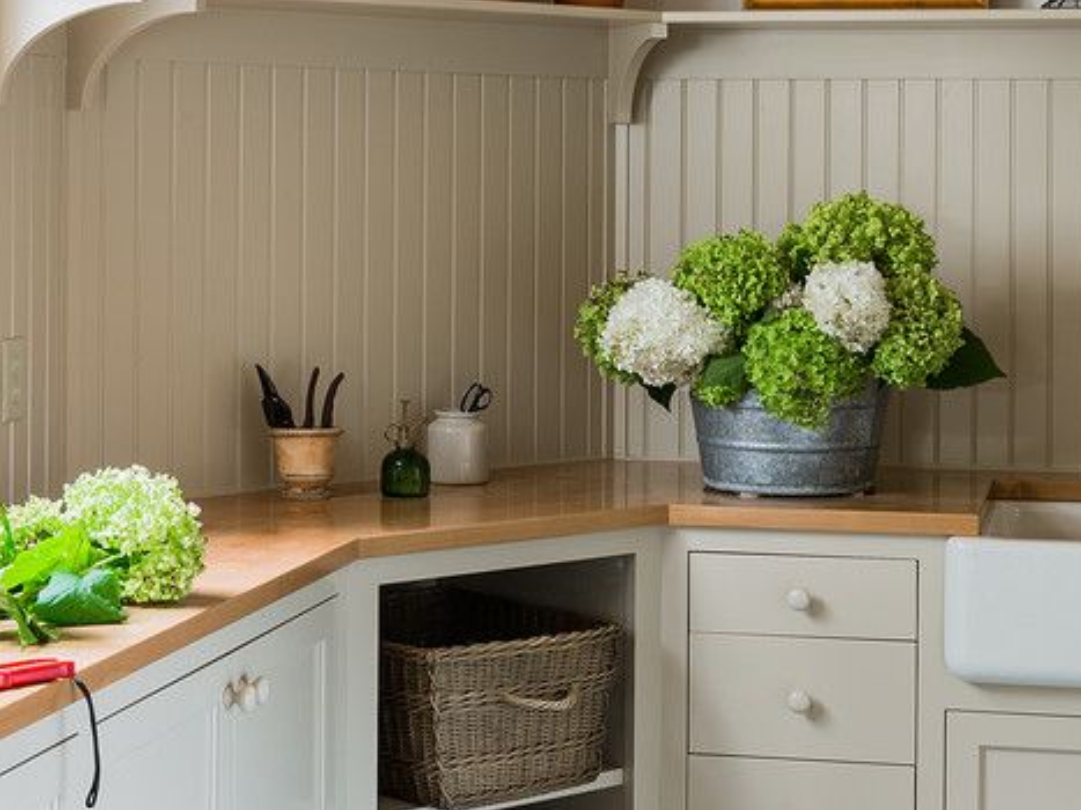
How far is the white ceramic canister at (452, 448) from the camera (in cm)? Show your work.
Opposite edges: (456, 410), (456, 486)
Physical size ≈ 12.2 cm
Apparent size = 486 − 410 = 76 px
Focal length ≈ 2220 px
Distance = focal length × physical size / apparent size = 2220 × 12.2 / 76 = 356.4 cm
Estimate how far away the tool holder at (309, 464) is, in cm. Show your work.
Opposite edges: (269, 437), (340, 437)
Physical size ≈ 10.9 cm
Apparent size = 340 − 269 = 71 px
Distance = focal length × physical size / apparent size = 2220 × 10.9 / 71 = 340.8 cm
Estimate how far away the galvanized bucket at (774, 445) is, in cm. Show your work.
Opposite edges: (696, 450), (882, 436)
Physical size ≈ 28.3 cm
Apparent size = √((882 − 696)² + (450 − 436)²) = 187 px
Distance = focal length × physical size / apparent size = 2220 × 28.3 / 187 = 336.0 cm
